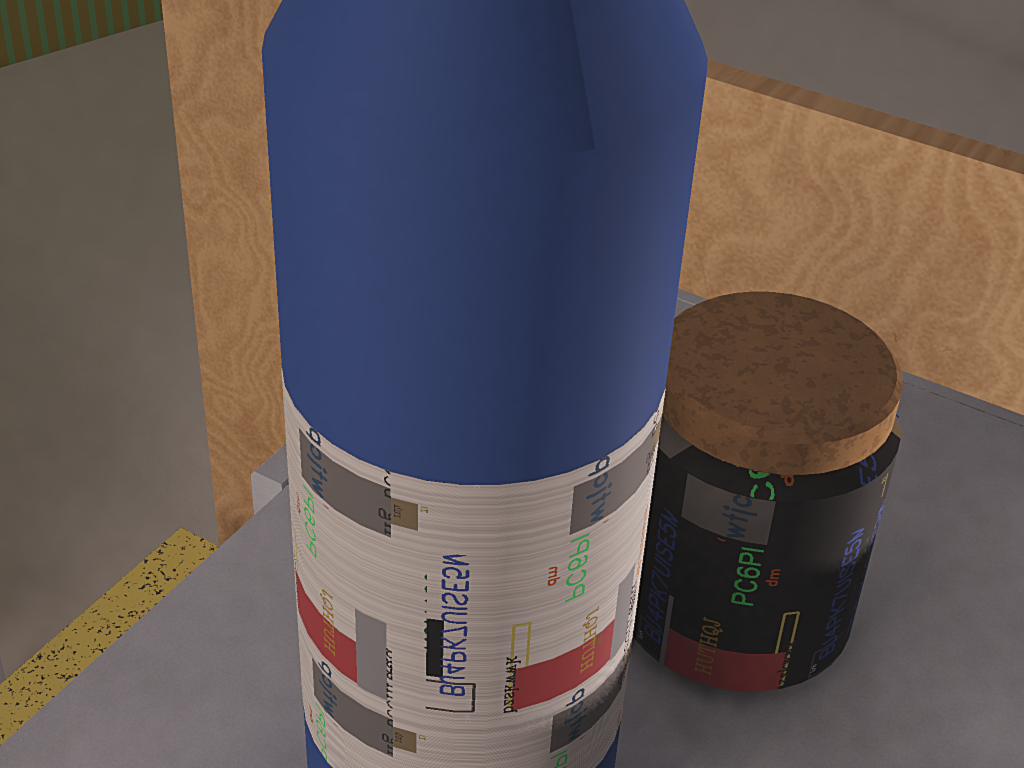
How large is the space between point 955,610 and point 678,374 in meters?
0.149

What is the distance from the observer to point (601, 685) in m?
0.385

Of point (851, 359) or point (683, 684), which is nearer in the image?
point (851, 359)

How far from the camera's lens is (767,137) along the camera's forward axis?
0.850m

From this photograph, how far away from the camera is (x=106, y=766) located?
45.0cm

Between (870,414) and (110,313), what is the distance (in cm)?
277.6

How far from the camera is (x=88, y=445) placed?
2.743 m

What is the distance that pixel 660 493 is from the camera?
44.7cm

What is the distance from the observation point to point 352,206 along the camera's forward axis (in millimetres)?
287

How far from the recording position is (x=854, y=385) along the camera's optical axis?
1.424 feet

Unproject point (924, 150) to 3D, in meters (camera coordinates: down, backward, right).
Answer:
(-0.121, -0.804, 0.214)

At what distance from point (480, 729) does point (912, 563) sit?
0.215 meters

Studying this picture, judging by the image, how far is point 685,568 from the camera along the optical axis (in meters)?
0.453

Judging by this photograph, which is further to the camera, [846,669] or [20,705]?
[20,705]

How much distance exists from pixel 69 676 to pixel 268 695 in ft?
2.405

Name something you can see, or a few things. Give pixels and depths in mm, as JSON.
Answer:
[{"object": "jar", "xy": [765, 489], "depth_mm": 426}]

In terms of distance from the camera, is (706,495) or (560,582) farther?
(706,495)

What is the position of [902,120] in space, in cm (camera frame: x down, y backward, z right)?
(-13.9, -82.1, 20.7)
